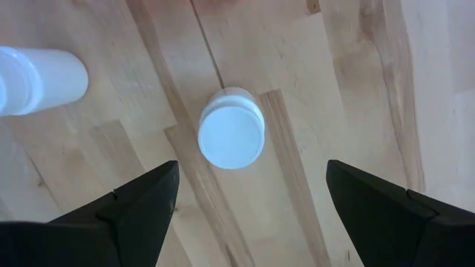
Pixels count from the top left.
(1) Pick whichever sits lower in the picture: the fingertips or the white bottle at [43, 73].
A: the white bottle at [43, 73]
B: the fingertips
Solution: B
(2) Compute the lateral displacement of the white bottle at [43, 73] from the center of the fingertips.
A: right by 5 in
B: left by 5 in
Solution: B
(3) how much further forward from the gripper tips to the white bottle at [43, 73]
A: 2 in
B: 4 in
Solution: A
